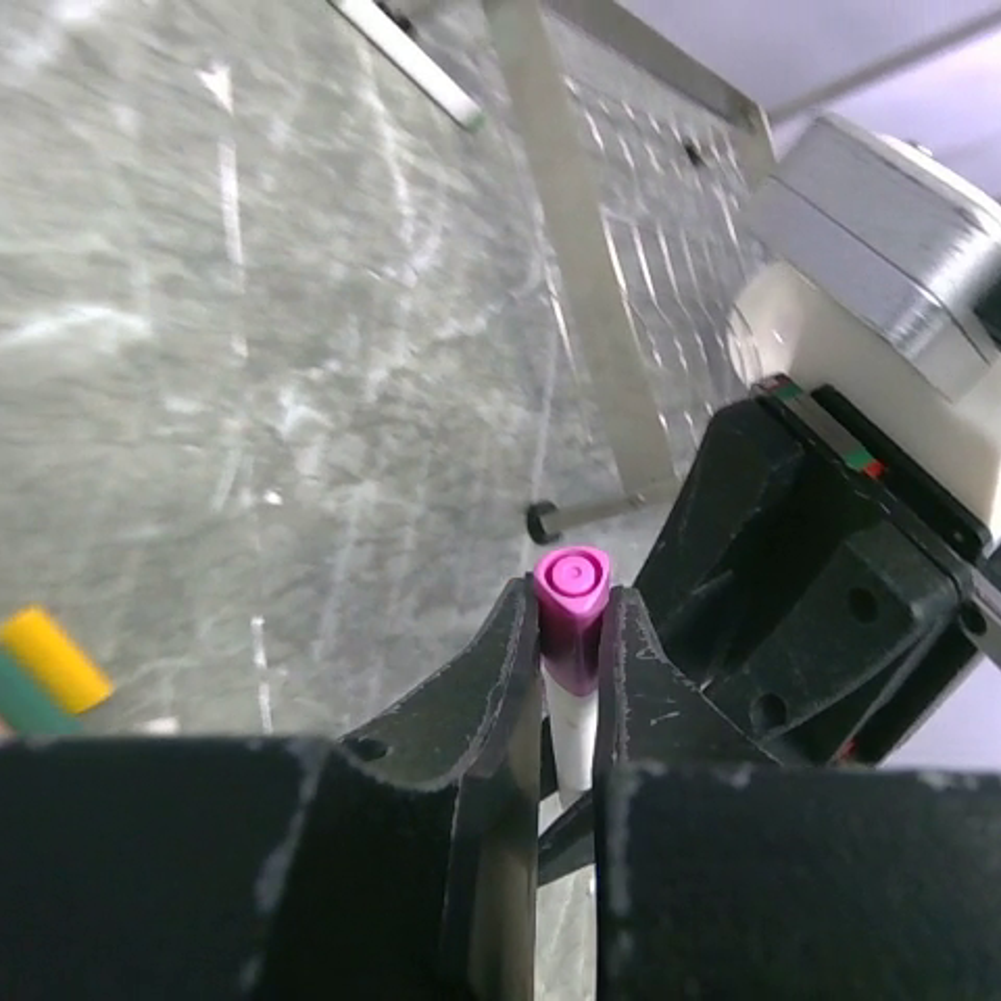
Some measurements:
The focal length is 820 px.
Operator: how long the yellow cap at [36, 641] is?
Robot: Probably 3.1 cm.
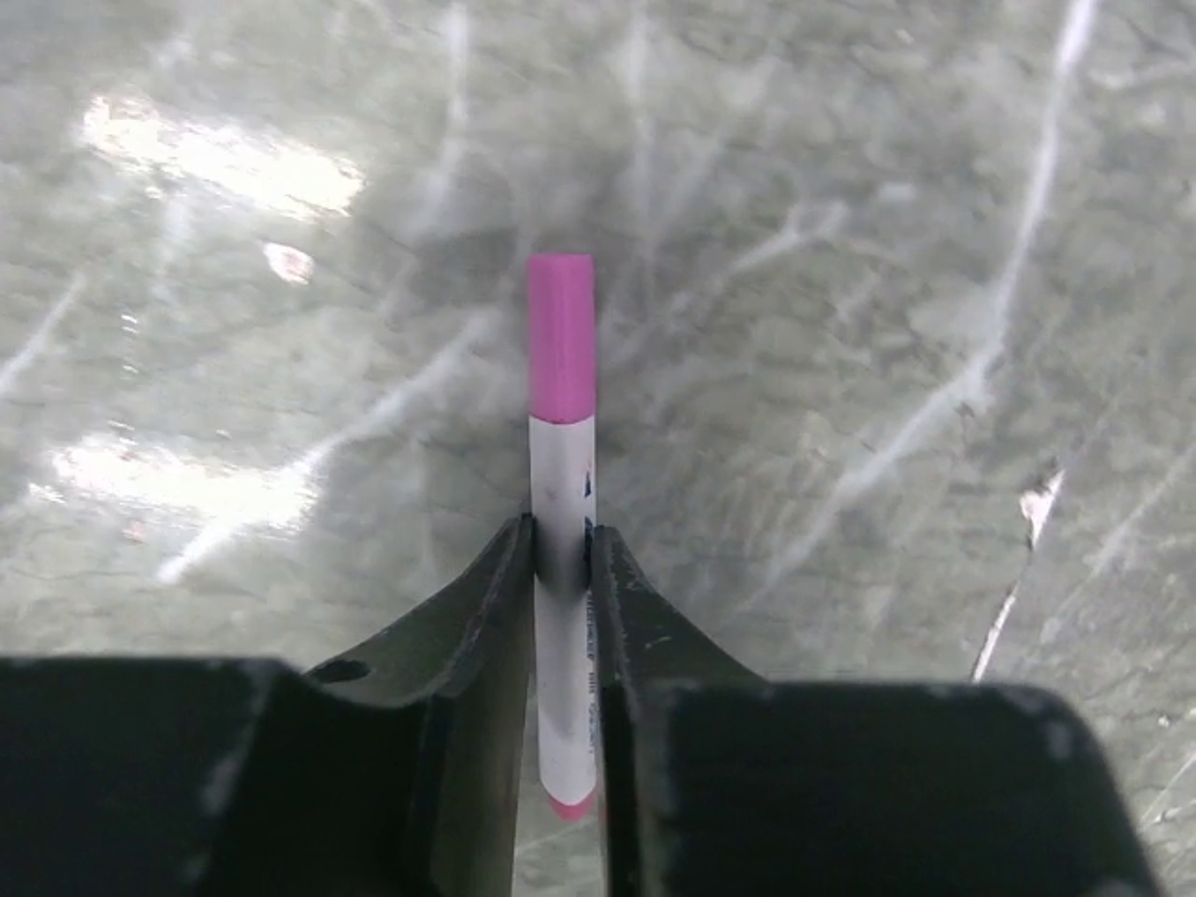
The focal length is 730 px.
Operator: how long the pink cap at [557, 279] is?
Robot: Probably 3.0 cm.
